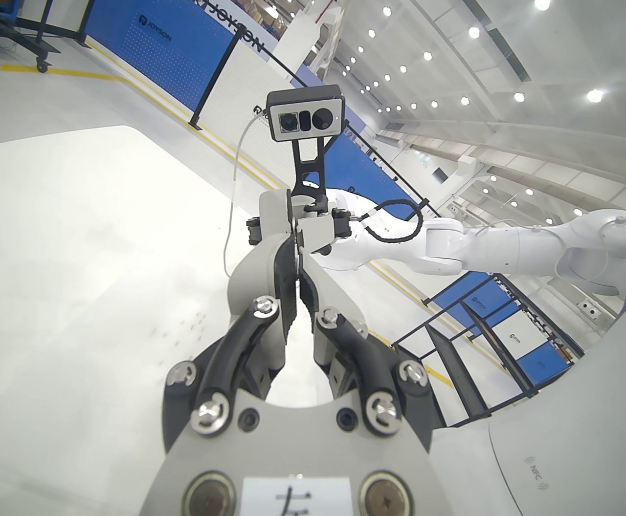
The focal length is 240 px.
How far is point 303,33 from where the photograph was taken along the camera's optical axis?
4.25 metres

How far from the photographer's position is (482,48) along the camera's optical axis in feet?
11.16

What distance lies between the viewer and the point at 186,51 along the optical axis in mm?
2412

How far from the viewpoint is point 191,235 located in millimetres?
436

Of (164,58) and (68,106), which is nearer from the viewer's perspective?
(68,106)

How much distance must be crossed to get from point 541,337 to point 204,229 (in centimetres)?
622.6

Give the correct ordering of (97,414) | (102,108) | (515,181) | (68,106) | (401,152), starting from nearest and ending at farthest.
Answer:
1. (97,414)
2. (68,106)
3. (102,108)
4. (515,181)
5. (401,152)

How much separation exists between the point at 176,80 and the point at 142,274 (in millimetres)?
3299

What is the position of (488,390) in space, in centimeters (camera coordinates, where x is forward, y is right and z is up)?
(328.6, 274.0, -197.2)

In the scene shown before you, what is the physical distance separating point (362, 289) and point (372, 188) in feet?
4.45

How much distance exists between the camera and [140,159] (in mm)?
485

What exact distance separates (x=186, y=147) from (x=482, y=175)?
5373mm

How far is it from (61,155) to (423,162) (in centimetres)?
622.3

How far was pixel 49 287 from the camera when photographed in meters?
0.23

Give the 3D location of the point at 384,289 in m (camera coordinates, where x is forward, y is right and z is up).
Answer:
(3.311, 1.143, -0.447)

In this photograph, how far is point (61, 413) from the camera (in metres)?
0.17

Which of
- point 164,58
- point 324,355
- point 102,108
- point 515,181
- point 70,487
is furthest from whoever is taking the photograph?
point 515,181

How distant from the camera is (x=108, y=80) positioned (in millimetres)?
2116

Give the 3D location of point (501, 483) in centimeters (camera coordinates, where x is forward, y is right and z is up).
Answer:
(27.4, 26.4, -30.2)

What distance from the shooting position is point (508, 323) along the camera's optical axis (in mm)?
4366

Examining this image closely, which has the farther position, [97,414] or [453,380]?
[453,380]

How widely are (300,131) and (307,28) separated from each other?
5810 mm

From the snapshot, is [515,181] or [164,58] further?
[515,181]
